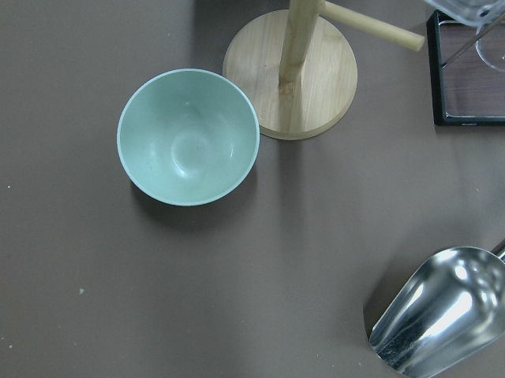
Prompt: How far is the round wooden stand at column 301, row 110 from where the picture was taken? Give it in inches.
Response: It's about 15.8 inches away.

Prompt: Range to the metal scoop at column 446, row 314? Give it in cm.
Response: Approximately 36.2 centimetres.

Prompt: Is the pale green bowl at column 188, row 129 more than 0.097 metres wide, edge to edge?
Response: yes

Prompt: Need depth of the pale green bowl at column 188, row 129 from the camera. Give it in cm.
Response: 39.7 centimetres, roughly.

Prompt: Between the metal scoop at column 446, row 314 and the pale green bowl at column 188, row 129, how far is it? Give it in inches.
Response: Just about 12.8 inches.

